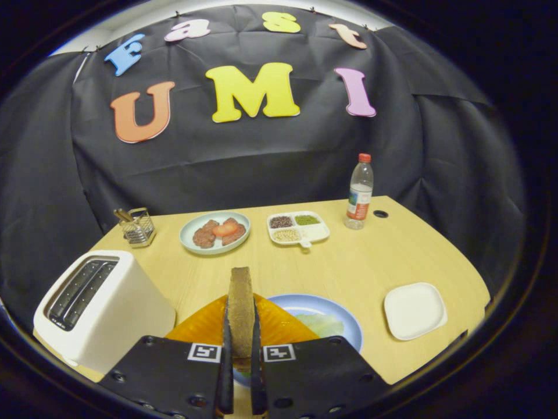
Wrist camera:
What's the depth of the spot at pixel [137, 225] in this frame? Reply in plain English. As far as I can tell, the spot at pixel [137, 225] is 16.0 inches from the camera.
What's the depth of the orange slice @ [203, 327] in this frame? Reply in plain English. As far as I can tell, the orange slice @ [203, 327] is 3.1 inches from the camera.
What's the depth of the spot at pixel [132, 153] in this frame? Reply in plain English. As far as I can tell, the spot at pixel [132, 153] is 22.8 inches from the camera.
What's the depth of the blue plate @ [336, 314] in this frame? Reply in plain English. As far as I can tell, the blue plate @ [336, 314] is 9.5 inches from the camera.
